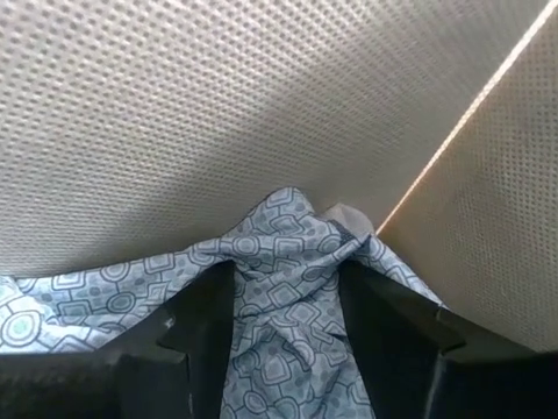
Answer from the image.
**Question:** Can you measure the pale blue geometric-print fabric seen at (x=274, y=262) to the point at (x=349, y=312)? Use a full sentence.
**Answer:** The pale blue geometric-print fabric seen at (x=274, y=262) and the point at (x=349, y=312) sit about 2.3 centimeters from each other.

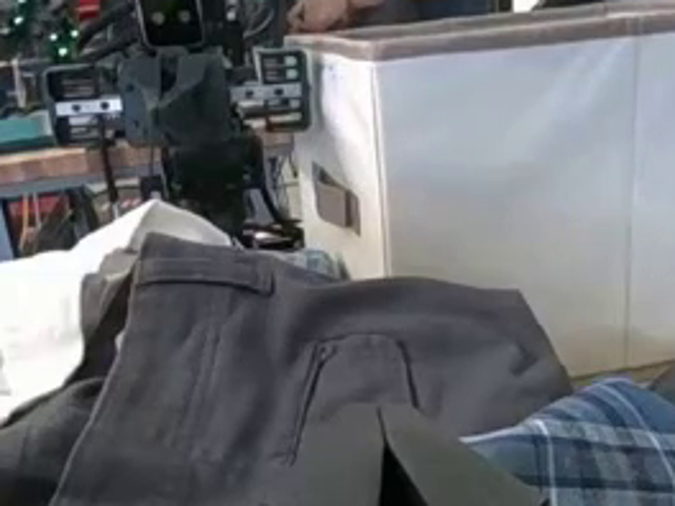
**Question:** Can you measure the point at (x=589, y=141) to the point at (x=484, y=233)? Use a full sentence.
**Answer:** The point at (x=589, y=141) and the point at (x=484, y=233) sit about 7.3 centimeters from each other.

